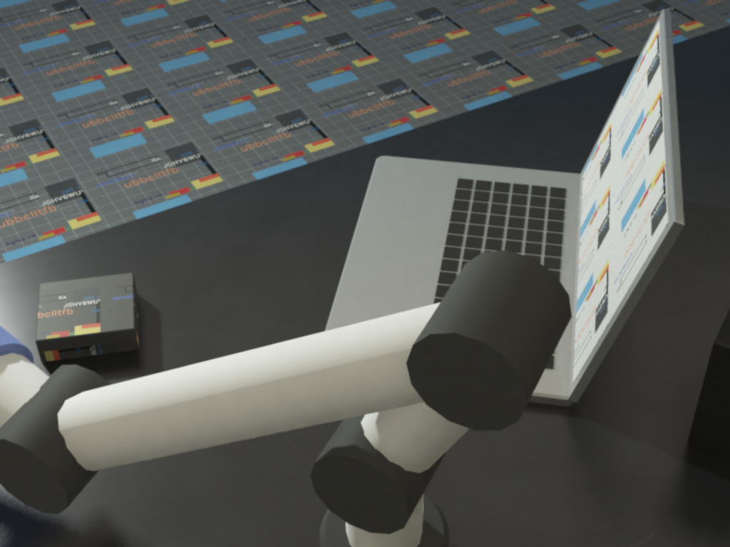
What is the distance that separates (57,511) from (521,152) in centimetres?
66.3

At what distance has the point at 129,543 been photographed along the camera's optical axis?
0.831m

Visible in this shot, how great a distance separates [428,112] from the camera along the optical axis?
256.7cm

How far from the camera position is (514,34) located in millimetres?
2843

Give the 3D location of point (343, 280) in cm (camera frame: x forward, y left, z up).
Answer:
(104.0, 2.0, -0.6)

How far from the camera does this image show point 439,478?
0.875 meters

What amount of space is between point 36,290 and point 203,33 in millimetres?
1920

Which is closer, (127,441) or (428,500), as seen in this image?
(127,441)

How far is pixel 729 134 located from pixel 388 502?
0.726 meters

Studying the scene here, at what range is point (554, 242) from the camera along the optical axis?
3.535 feet

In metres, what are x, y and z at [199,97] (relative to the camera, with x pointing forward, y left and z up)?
(2.625, 0.387, 0.413)

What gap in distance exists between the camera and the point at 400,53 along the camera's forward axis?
2777mm

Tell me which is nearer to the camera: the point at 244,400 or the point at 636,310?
the point at 244,400

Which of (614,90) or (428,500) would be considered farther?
(614,90)

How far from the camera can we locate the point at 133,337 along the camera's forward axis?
978 millimetres

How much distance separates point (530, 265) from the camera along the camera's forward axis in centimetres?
63.1

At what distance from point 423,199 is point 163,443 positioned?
1.625ft
